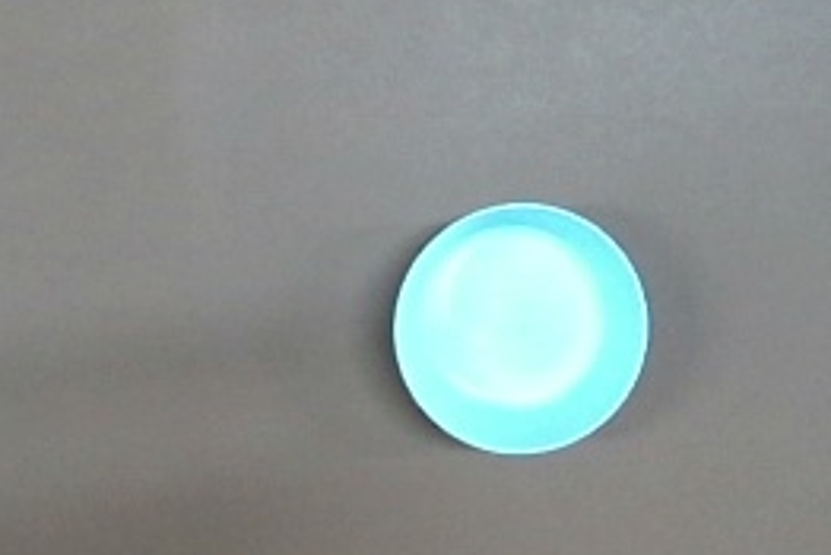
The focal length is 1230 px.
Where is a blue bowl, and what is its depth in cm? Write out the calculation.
Pixel: (518, 328)
Opposite edges: (391, 329), (648, 329)
Apparent size = 648 - 391 = 257 px
Real size ≈ 12.3 cm
Distance = focal length * real size / apparent size = 1230 * 12.3 / 257 = 58.9 cm
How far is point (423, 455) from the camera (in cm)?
63.3
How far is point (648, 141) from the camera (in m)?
0.61
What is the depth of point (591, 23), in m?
0.60
